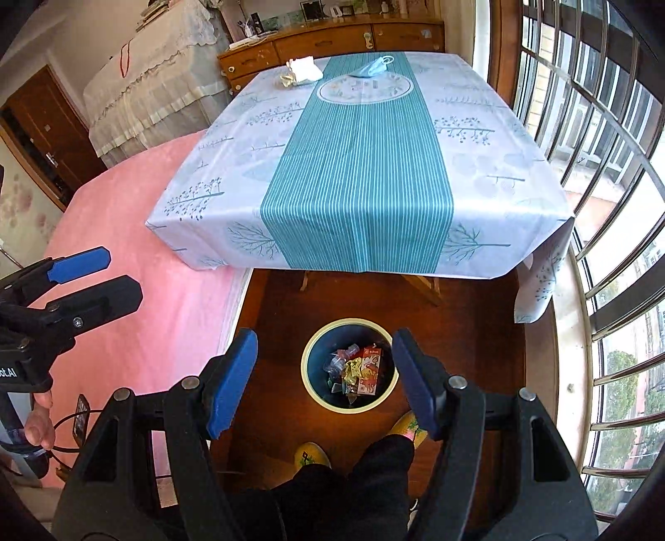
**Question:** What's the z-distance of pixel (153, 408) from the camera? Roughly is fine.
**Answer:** ~6 centimeters

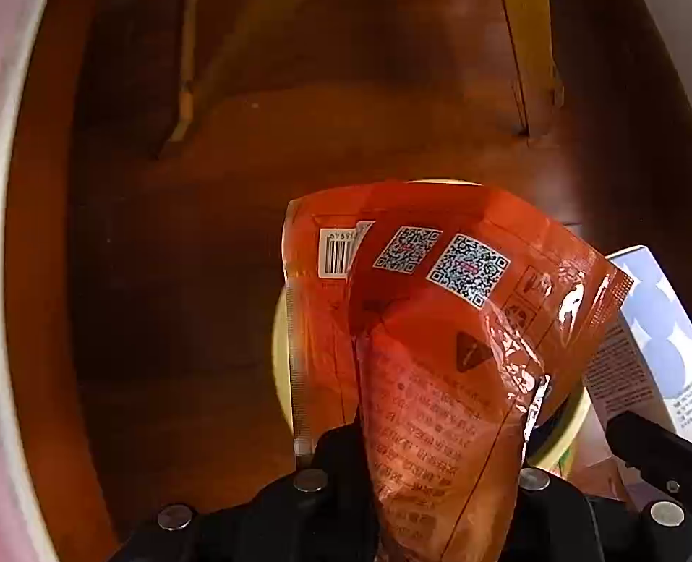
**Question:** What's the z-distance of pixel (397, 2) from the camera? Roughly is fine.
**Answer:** ~62 centimeters

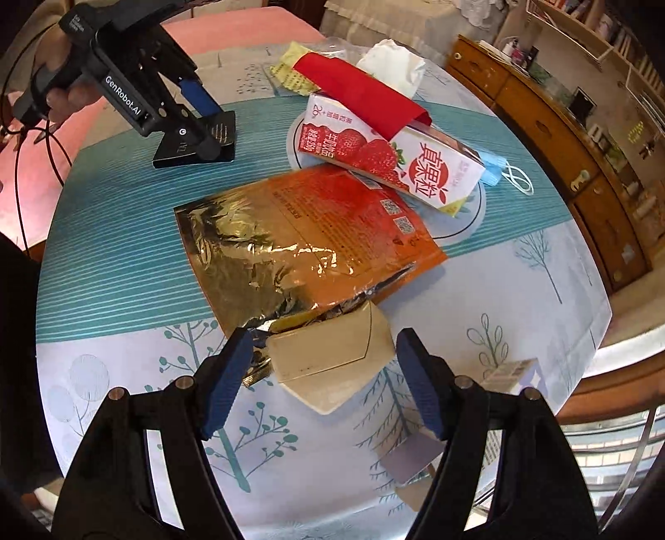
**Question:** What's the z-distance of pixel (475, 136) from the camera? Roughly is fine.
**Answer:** ~28 centimeters

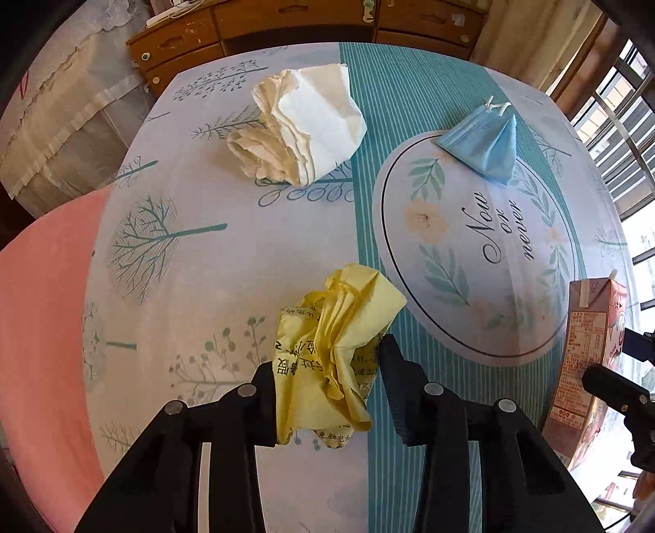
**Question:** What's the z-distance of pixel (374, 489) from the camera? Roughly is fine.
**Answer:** ~12 centimeters

